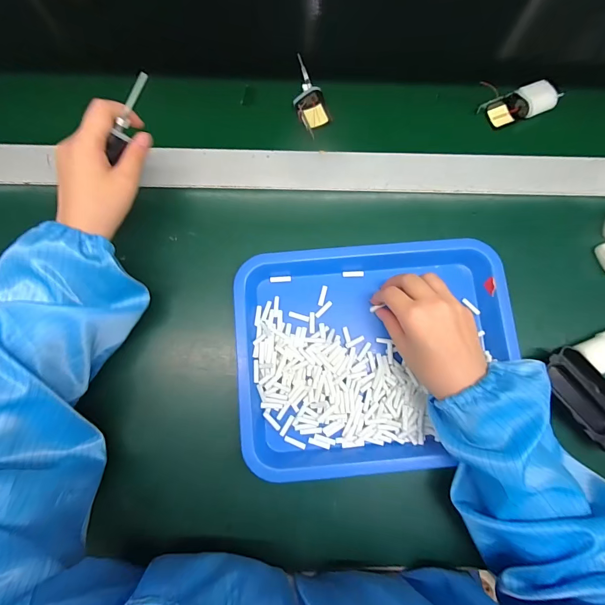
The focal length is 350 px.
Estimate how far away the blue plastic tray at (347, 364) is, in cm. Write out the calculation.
Opposite edges: (235, 357), (520, 357)
Actual size ≈ 29.7 cm
Size in the image = 520 - 235 = 285 px
Distance from the camera = focal length · actual size / size in the image = 350 · 29.7 / 285 = 36.5 cm
